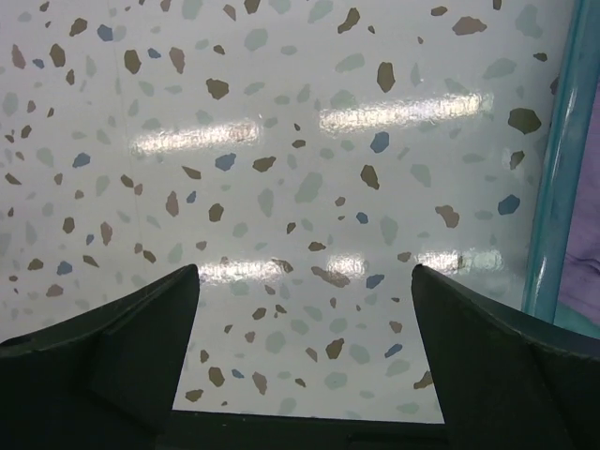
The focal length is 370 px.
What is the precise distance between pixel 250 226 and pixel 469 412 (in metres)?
0.225

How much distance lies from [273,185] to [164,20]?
0.155 meters

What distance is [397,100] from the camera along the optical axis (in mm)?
261

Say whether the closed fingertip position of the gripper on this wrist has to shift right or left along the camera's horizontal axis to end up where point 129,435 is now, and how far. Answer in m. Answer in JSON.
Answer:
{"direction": "left", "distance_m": 0.044}

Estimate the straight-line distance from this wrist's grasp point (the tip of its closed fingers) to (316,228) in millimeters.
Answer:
139

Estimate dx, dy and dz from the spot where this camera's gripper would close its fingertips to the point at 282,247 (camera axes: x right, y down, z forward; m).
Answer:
(-0.018, -0.005, 0.145)

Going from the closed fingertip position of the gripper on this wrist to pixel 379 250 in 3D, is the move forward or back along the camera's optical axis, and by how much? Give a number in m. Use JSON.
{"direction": "forward", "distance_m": 0.130}

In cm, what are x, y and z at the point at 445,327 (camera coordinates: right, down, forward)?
(4.3, 3.0, 11.4)

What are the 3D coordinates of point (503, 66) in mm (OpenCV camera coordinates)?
(132, -110, 245)

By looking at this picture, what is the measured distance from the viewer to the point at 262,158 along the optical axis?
0.287 meters

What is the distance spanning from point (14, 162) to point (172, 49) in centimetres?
18.7

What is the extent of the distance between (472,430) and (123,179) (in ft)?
1.023

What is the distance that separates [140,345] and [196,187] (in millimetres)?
220

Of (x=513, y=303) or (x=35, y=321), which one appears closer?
(x=513, y=303)

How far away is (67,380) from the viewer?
6.8cm

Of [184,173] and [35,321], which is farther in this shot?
[35,321]

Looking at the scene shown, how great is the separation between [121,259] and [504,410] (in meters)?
0.323

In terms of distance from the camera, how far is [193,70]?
28.7 centimetres

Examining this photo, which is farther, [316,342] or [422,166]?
[316,342]

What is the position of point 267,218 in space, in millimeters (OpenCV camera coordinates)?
(-32, -9, 293)

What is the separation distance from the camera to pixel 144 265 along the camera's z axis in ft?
1.057

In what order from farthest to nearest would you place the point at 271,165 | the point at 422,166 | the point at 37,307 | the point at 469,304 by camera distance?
the point at 37,307 → the point at 271,165 → the point at 422,166 → the point at 469,304

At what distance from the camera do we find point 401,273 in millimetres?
279

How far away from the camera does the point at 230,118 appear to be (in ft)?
0.943

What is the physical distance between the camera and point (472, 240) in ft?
0.869

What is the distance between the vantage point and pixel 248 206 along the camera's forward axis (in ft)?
0.968

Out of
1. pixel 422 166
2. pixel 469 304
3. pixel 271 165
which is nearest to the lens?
pixel 469 304
